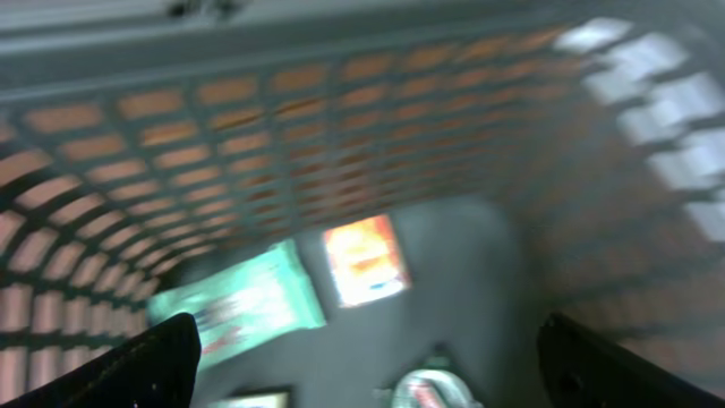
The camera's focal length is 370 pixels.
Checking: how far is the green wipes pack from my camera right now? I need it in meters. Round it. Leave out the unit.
0.31
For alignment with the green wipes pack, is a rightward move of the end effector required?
no
